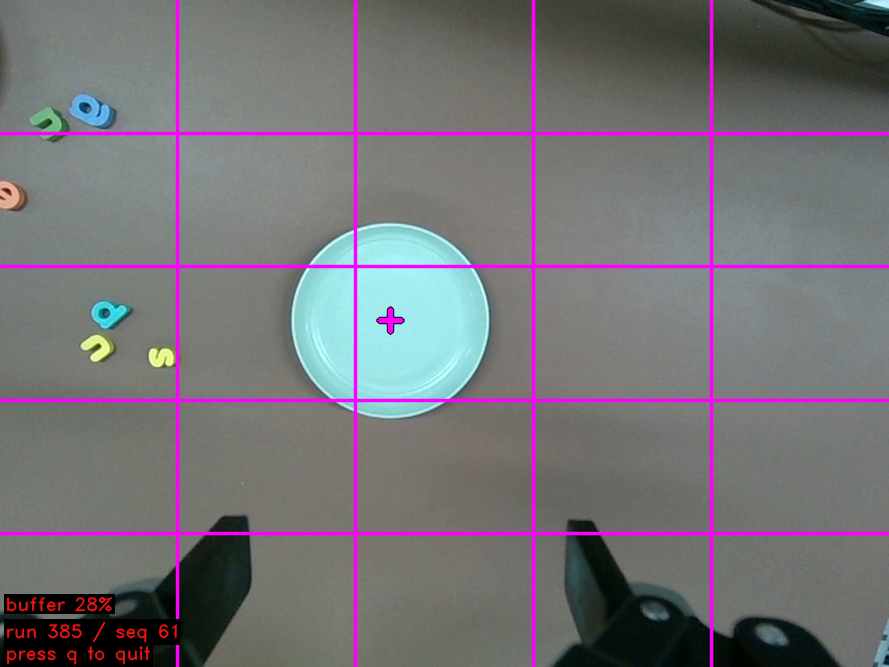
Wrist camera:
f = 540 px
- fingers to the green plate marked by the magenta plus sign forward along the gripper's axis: 41 cm.
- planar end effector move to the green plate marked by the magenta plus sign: Left 4 cm, then up 3 cm.
